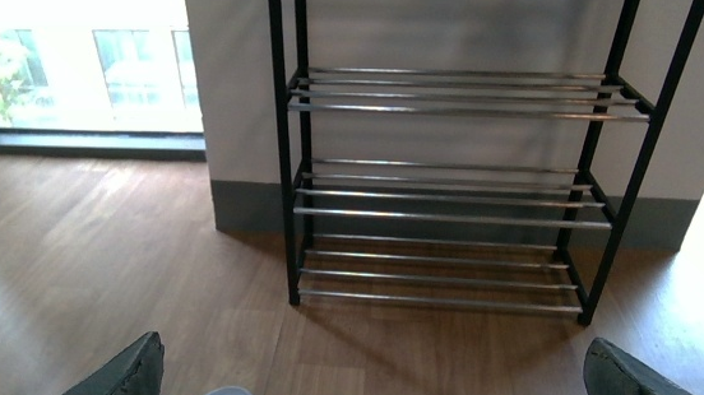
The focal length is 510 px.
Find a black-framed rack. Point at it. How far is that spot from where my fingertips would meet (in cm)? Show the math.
Where the fingertips would meet: at (373, 350), depth ≈ 10.0 cm
Black-framed rack: at (348, 263), depth ≈ 98.7 cm
Ahead = object depth - fingertip depth = 98.7 - 10.0 = 88.7 cm
Right of the fingertips ≈ 2.2 cm
Down from the fingertips ≈ 2.9 cm
Straight-line distance = √(ahead² + right² + down²) = √(88.7² + 2.2² + 2.9²) = 88.8 cm
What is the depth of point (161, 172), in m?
1.35
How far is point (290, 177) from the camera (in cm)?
75.3
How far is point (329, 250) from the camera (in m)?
1.01
